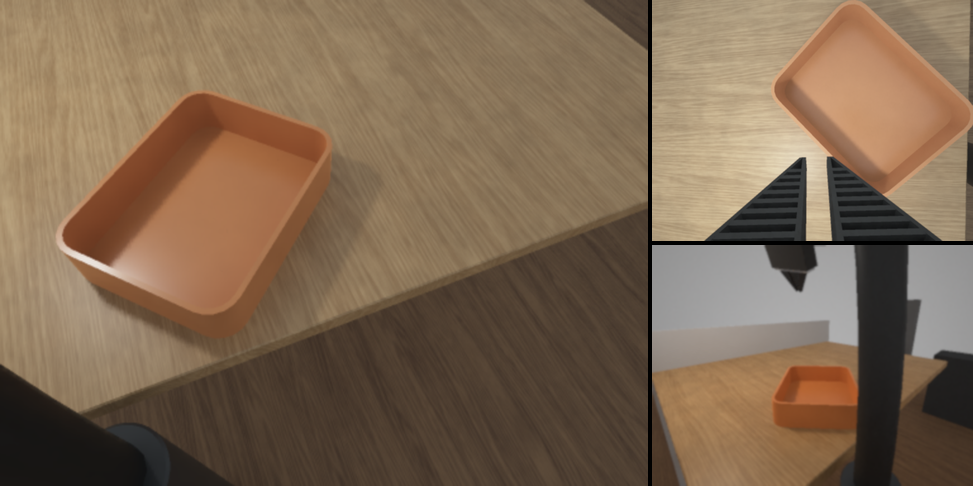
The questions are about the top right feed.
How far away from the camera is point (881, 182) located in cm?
38.9

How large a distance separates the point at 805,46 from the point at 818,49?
62mm

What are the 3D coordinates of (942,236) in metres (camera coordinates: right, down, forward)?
(0.251, 0.223, 0.390)

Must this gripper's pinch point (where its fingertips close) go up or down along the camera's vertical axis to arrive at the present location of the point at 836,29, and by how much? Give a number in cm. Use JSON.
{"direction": "up", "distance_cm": 19.8}

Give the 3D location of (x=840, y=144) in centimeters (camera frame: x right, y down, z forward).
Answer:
(5.6, 4.8, 41.1)

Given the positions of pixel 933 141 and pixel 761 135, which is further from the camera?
pixel 761 135

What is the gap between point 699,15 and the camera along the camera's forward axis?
0.451m

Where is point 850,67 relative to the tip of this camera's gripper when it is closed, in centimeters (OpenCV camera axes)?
(7.2, -12.4, 28.7)

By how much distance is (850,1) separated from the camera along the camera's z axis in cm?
33.0

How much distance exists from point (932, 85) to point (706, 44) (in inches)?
18.39

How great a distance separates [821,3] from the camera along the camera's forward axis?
1.311 ft

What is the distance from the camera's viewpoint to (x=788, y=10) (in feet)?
1.354

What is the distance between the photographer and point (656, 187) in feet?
1.674

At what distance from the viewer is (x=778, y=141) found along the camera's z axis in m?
0.439

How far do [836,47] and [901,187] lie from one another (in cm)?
30.1

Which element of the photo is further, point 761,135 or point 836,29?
point 761,135

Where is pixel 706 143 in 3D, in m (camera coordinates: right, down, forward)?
(-0.245, 0.054, 0.473)

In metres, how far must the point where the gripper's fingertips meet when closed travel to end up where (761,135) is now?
0.356

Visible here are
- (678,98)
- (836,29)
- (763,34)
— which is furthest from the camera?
(678,98)

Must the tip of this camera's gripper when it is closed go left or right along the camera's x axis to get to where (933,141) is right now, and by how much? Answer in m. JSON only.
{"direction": "right", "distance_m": 0.212}

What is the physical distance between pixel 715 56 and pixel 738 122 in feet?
0.511

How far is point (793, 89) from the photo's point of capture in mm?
421

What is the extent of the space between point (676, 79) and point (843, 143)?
1.342 feet

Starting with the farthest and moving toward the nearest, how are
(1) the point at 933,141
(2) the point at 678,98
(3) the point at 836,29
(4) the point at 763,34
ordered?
(2) the point at 678,98 > (4) the point at 763,34 > (3) the point at 836,29 > (1) the point at 933,141

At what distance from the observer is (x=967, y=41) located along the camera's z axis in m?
0.358

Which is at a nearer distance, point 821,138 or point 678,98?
point 821,138

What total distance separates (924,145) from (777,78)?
11.64 inches
